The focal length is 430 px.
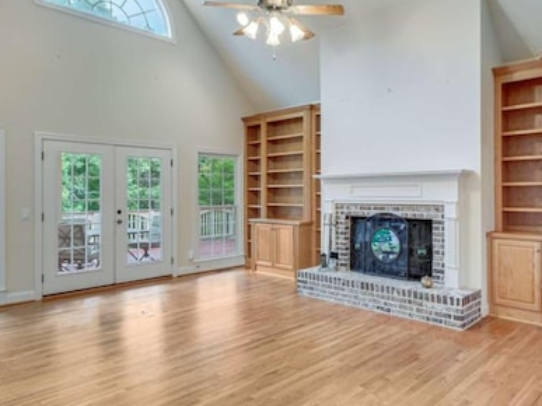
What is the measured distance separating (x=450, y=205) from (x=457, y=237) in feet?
1.17

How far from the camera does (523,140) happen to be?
4889 mm

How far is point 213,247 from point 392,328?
416 cm

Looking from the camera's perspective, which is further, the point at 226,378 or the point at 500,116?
the point at 500,116

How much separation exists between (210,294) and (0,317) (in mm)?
2391

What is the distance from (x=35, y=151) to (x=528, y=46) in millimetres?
5974

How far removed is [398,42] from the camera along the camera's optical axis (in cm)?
519

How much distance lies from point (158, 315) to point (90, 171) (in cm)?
252

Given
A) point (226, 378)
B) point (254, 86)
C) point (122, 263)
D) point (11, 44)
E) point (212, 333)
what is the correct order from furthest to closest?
point (254, 86)
point (122, 263)
point (11, 44)
point (212, 333)
point (226, 378)

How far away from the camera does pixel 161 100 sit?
22.8ft

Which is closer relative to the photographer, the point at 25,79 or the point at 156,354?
the point at 156,354

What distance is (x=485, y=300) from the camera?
461 cm

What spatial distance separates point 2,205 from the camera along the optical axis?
211 inches

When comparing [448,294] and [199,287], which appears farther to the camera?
[199,287]

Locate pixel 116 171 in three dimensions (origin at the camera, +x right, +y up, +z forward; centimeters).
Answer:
(-224, 45, 643)

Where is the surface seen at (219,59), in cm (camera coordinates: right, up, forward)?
(-89, 248, 767)

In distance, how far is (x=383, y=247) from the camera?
5.40 m

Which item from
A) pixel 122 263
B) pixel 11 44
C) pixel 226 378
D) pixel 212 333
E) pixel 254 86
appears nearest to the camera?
pixel 226 378

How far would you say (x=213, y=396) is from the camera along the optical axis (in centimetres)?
285

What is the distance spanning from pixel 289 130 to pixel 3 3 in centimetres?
437

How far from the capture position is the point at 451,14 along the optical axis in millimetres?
4722

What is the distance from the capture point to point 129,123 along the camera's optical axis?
6.57 meters

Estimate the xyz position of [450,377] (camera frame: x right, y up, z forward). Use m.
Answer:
(1.31, -1.28, 3.10)
